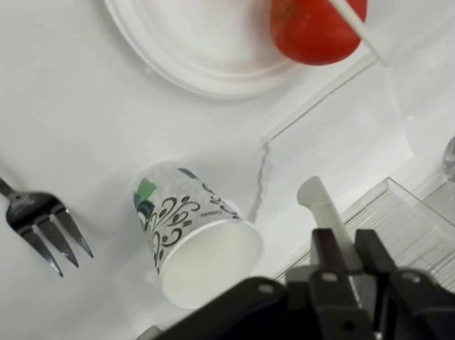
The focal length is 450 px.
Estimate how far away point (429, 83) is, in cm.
52.7
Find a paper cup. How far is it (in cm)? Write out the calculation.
Location: (206, 246)
Opposite edges: (150, 252), (227, 204)
Size in the image = sqrt((227 - 150)**2 + (252 - 204)**2) = 91 px
True size ~ 7.0 cm
Distance from the camera = focal length * true size / size in the image = 450 * 7.0 / 91 = 34.6 cm
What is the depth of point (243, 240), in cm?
36.9
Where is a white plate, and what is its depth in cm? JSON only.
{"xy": [200, 40], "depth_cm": 35.2}
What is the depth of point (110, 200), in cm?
40.0
